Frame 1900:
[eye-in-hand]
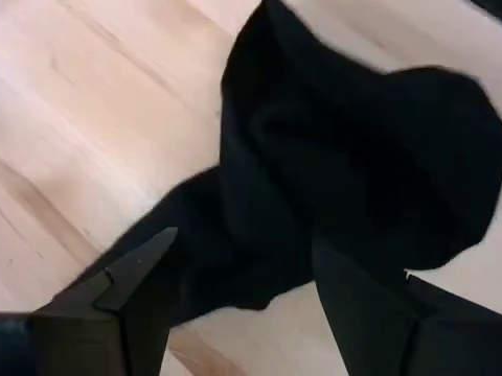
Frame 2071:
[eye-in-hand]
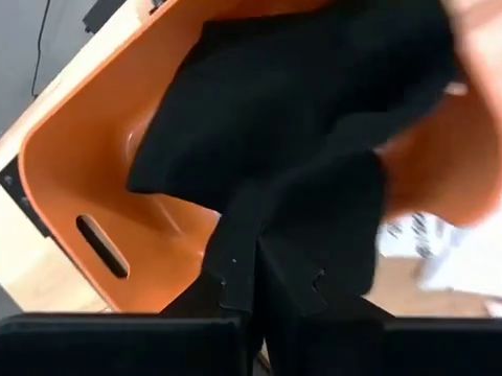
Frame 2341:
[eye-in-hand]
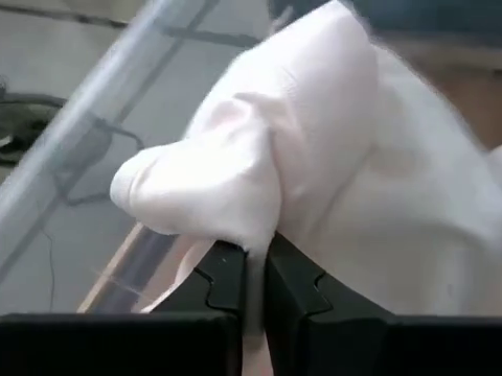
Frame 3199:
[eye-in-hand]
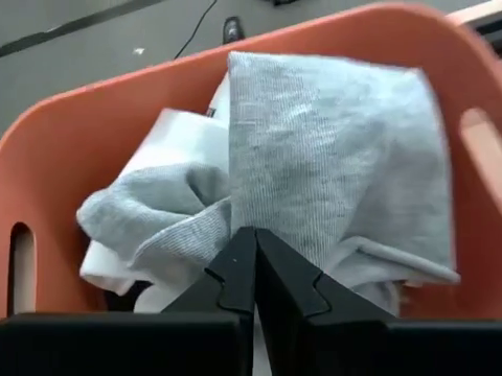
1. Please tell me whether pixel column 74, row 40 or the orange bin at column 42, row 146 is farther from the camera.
pixel column 74, row 40
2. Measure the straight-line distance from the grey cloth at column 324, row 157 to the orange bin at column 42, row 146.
~124 mm
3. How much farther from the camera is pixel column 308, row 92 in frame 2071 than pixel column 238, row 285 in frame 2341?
83 mm
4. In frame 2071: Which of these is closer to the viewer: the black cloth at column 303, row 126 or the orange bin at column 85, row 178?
the black cloth
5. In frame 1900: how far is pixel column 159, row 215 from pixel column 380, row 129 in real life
~108 mm
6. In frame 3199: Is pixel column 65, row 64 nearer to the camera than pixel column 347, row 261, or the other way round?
pixel column 347, row 261
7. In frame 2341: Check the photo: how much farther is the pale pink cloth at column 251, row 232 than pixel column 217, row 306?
~29 mm
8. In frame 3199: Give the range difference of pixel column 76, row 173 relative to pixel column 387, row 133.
~37 mm
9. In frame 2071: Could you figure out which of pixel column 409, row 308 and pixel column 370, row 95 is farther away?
pixel column 409, row 308
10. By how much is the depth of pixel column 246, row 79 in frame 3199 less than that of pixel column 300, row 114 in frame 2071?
27 mm
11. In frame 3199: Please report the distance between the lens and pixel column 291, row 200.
~116 mm
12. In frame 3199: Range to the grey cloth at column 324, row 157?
~119 mm
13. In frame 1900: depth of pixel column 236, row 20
~180 mm
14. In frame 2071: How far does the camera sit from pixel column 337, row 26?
~152 mm
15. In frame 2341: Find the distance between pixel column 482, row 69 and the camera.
~261 mm
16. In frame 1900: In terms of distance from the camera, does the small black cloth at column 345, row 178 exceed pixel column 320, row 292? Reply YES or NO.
YES
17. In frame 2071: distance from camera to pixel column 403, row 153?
~189 mm
